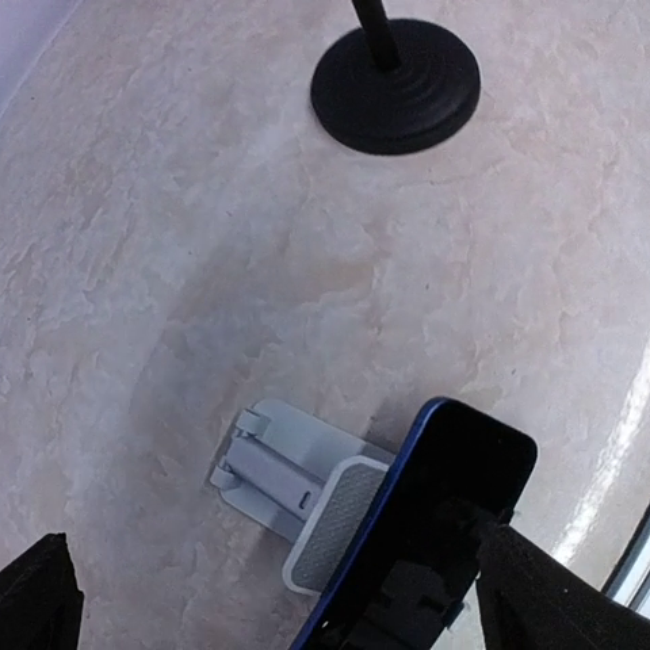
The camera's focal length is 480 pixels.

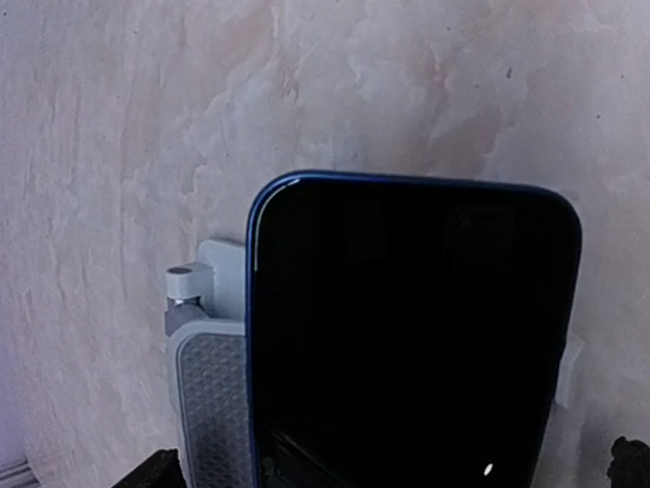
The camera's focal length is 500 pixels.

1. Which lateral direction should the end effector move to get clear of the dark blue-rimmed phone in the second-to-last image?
Left.
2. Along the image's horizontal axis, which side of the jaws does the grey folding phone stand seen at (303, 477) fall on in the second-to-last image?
Right.
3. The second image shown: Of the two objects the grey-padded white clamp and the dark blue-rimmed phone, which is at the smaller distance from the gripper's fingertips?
The dark blue-rimmed phone.
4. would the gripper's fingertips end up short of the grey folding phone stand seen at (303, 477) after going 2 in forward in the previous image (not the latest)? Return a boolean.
True
